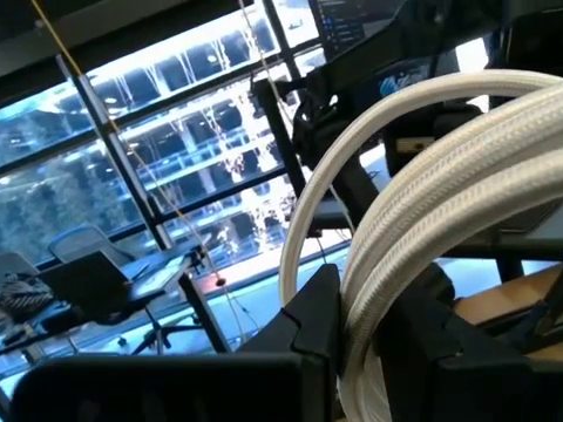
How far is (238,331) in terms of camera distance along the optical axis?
2.492 meters

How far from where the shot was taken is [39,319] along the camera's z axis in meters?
1.883

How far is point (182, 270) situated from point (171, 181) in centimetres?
154.2

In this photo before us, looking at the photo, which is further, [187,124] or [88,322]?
[187,124]

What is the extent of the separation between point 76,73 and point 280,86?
2545mm

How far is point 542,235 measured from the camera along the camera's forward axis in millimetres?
620

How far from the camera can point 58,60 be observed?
2935 mm

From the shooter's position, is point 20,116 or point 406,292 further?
point 20,116

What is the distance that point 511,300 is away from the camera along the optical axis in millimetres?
593

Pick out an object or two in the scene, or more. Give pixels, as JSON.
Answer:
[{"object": "white cable", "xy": [468, 223]}]

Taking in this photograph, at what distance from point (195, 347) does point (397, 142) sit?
8.878 feet

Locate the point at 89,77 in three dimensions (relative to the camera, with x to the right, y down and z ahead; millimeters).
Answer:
(-1474, -1030, 3081)

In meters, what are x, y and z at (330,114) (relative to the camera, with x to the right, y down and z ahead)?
(0.063, -0.124, 0.484)

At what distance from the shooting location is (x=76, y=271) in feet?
6.239

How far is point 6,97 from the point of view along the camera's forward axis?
302.2 cm

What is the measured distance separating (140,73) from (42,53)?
0.623 metres

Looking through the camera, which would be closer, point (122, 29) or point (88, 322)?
point (88, 322)

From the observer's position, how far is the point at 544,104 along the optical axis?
0.065m
